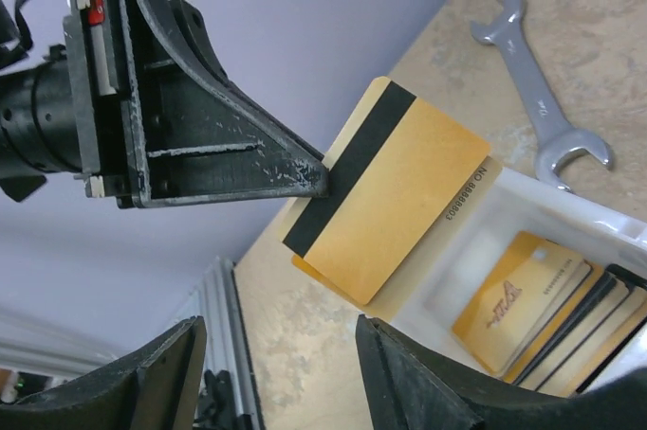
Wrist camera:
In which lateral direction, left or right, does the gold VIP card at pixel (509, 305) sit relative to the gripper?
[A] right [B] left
A
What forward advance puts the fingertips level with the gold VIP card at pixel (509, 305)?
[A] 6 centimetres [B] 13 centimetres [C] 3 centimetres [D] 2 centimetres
A
